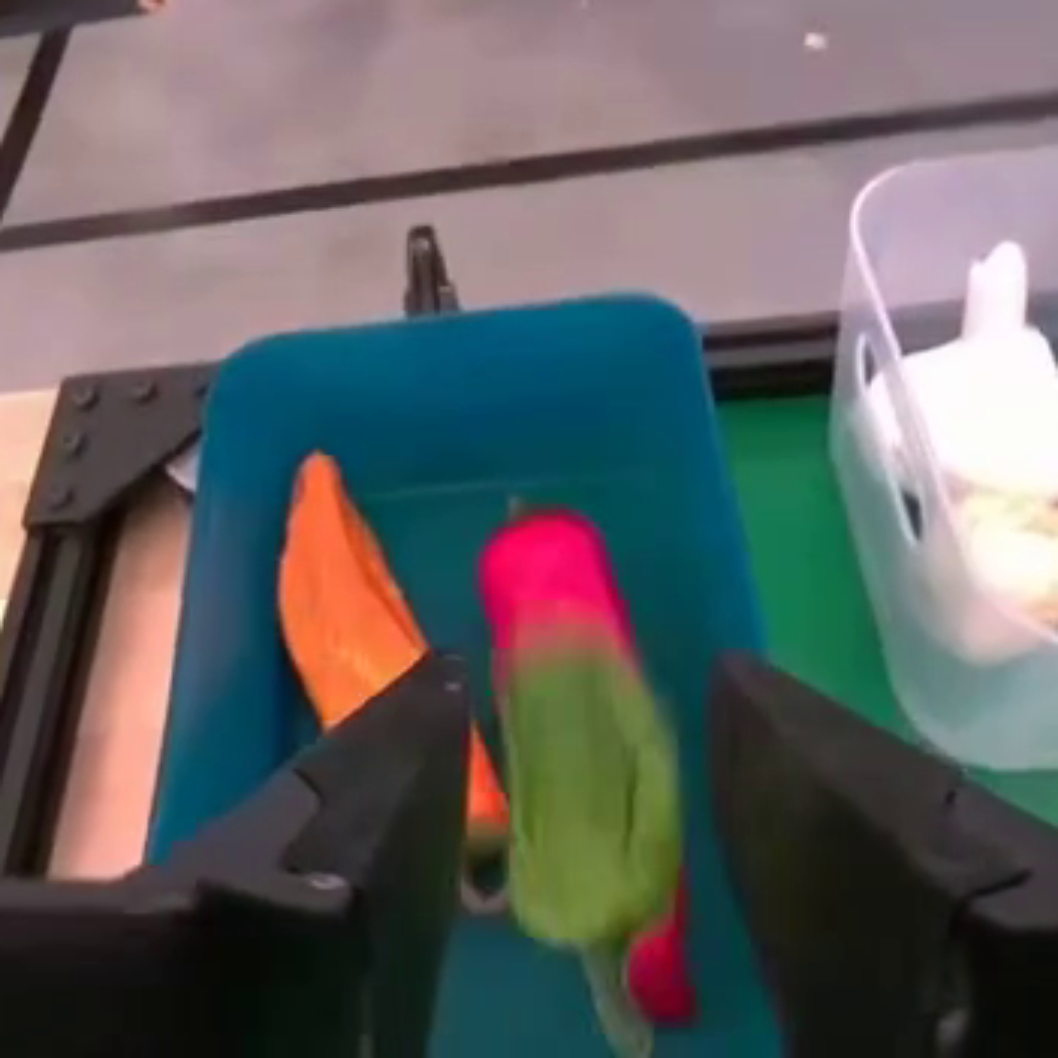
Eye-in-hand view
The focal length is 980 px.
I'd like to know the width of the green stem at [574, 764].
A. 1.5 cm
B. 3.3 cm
B
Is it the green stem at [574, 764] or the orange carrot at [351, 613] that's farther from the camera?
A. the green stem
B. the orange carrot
B
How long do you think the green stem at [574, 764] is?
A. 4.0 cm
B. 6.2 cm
B
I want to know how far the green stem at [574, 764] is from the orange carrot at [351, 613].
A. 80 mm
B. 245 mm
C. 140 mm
A
